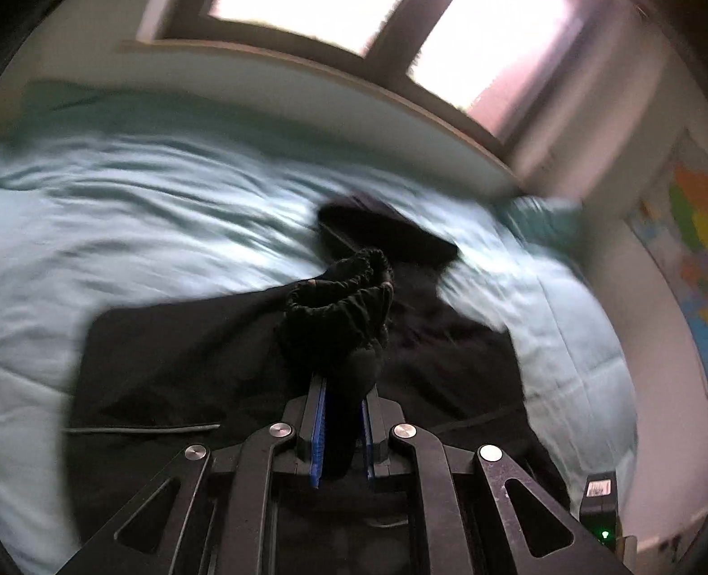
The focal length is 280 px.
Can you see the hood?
Yes.
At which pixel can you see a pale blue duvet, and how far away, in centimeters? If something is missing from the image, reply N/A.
<127, 213>, 28.7 cm
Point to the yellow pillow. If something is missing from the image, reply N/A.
N/A
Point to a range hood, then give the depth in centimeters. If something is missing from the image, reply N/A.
N/A
